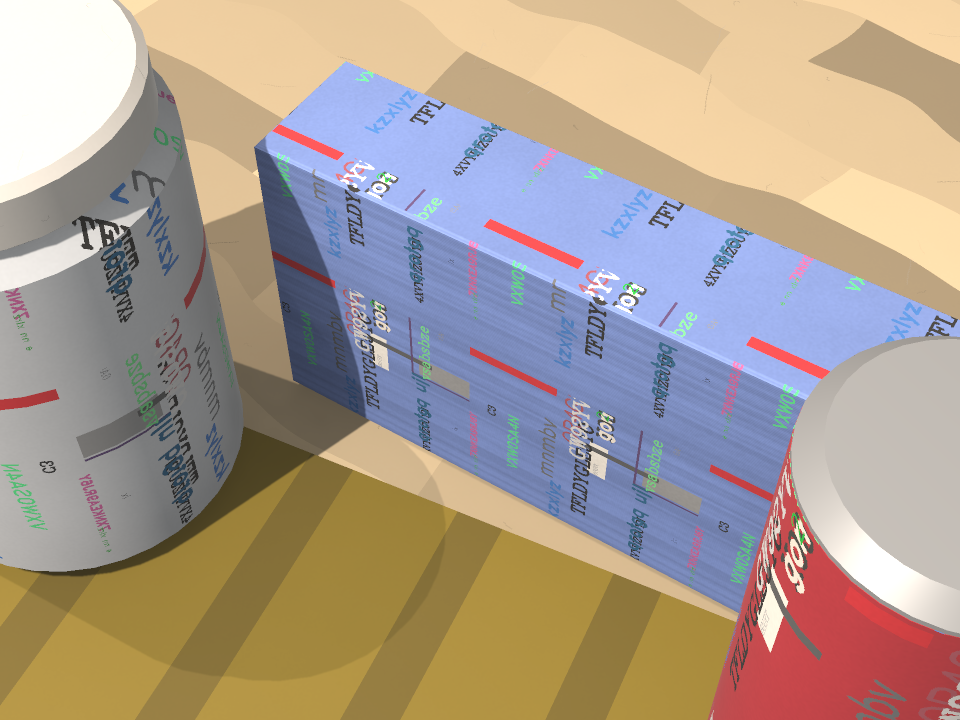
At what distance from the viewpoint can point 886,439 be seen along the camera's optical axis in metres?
0.20

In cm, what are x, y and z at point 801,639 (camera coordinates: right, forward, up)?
(4.9, 21.3, -4.2)

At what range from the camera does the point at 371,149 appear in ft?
1.02

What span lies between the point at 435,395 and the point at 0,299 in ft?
0.38

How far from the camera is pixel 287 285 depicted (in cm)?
34.6

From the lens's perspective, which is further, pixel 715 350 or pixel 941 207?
pixel 941 207

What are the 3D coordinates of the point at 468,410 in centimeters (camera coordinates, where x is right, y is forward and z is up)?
(-0.3, 33.9, -1.2)

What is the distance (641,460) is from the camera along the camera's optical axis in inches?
12.31

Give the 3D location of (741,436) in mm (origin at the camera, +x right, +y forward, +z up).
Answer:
(53, 287, -16)

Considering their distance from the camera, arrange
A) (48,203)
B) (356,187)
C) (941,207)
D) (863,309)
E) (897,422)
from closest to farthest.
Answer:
(897,422), (48,203), (863,309), (356,187), (941,207)

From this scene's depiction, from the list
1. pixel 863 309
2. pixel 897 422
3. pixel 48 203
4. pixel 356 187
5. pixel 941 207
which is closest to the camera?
pixel 897 422

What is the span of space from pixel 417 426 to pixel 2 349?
117 mm

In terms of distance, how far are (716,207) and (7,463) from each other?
8.72 inches

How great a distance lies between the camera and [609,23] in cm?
47.7

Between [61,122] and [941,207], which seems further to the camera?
[941,207]

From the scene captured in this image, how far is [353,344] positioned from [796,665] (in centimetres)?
16.1

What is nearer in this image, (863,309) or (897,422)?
(897,422)

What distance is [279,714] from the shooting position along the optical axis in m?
0.32

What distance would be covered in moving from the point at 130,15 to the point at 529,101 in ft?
0.63

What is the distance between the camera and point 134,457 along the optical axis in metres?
0.31

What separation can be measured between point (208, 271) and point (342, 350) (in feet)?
0.16

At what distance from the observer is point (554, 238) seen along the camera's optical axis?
0.29m

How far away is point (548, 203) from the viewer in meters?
0.30
